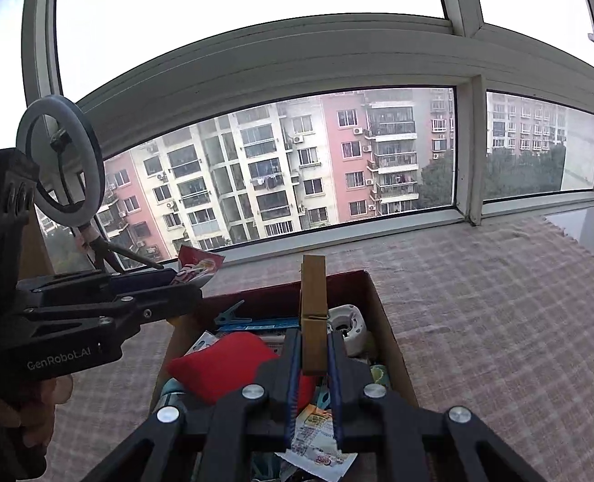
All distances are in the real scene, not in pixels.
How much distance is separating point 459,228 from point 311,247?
1.091 feet

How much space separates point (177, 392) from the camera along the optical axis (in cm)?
21.9

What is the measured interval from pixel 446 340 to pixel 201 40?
2.098 ft

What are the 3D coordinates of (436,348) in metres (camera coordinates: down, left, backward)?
(0.138, -0.182, -0.313)

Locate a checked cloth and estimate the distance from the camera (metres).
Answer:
(518,325), 0.297 metres

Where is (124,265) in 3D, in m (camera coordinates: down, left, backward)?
(0.054, 0.443, -0.619)

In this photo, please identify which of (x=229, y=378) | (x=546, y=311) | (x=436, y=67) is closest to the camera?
(x=229, y=378)

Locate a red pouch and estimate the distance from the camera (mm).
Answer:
[222, 366], 226 mm

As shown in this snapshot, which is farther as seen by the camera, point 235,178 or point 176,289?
point 235,178

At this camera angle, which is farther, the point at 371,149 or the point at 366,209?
the point at 366,209

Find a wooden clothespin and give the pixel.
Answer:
(314, 312)

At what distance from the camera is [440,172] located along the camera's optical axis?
1.826 ft

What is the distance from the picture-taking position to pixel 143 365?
380 millimetres

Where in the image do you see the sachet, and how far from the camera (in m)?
(197, 269), 0.198 m

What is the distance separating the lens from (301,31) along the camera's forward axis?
39.2 centimetres

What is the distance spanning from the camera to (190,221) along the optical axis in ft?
1.932

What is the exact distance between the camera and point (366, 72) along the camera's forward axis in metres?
0.409

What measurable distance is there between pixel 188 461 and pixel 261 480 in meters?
0.188

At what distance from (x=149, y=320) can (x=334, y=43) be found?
1.467 ft

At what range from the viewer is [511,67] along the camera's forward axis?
1.189 ft

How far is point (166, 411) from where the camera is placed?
6.3cm

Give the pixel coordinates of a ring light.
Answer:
(61,176)

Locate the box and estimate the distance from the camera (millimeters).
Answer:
[382,322], 281 millimeters
